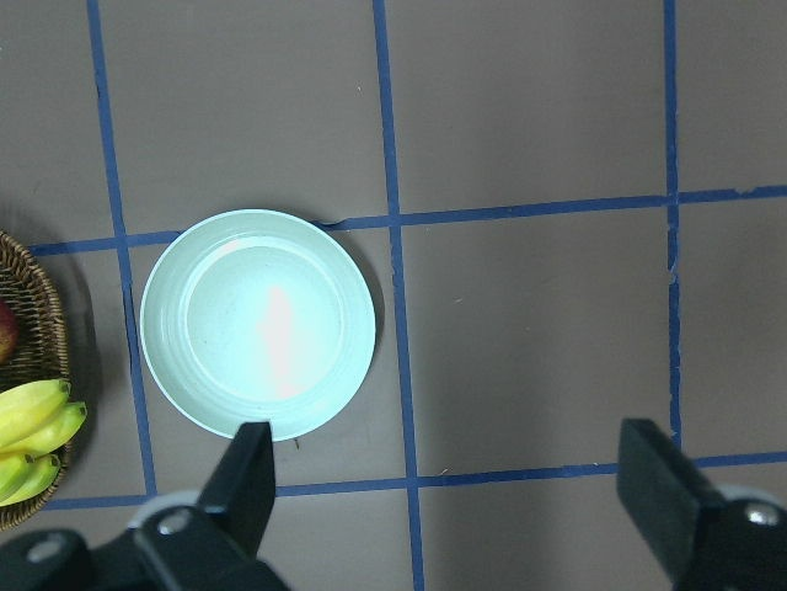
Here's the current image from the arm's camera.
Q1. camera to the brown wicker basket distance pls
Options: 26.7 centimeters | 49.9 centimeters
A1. 49.9 centimeters

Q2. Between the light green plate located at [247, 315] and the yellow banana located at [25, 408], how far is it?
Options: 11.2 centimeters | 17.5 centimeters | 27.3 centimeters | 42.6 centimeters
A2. 17.5 centimeters

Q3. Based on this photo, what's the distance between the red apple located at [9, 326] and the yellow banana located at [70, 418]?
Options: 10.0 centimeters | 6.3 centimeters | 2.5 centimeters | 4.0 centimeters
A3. 10.0 centimeters

